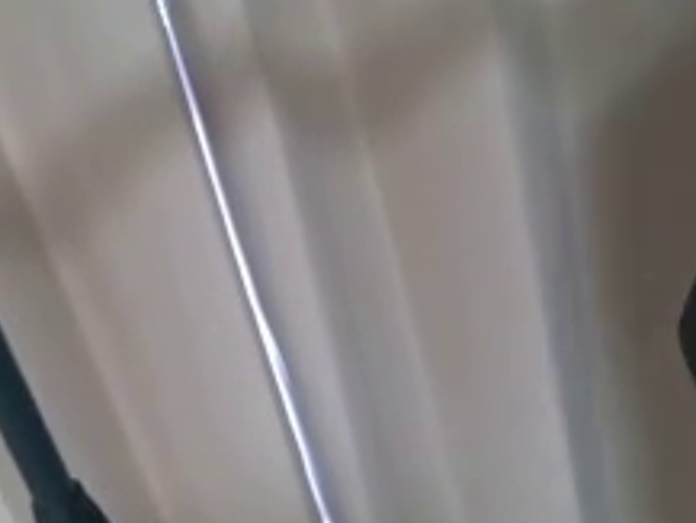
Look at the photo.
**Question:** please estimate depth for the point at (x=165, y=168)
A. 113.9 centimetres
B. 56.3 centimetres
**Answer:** B

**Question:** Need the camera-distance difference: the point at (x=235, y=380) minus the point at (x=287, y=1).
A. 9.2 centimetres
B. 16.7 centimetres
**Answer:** A

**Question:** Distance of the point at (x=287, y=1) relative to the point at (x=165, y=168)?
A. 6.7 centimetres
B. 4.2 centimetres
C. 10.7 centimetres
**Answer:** C

